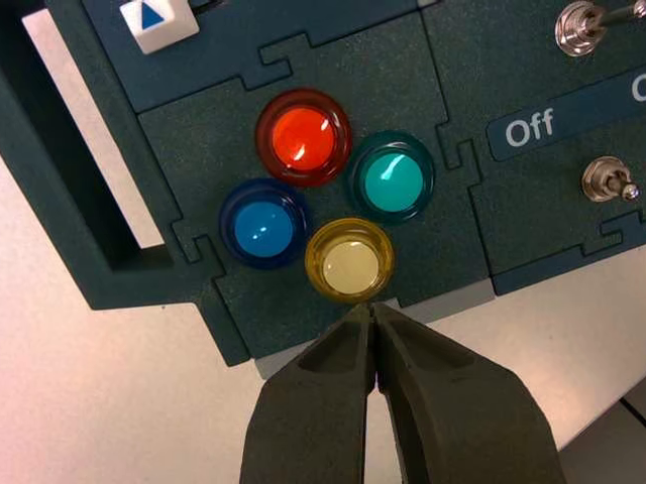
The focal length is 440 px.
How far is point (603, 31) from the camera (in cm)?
14.3
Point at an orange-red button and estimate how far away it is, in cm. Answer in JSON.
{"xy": [304, 135], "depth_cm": 14.3}
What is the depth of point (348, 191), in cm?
15.6
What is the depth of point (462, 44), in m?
0.146
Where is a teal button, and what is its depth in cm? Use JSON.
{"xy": [393, 176], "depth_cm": 14.9}
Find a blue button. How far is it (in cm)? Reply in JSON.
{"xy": [262, 221], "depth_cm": 15.0}
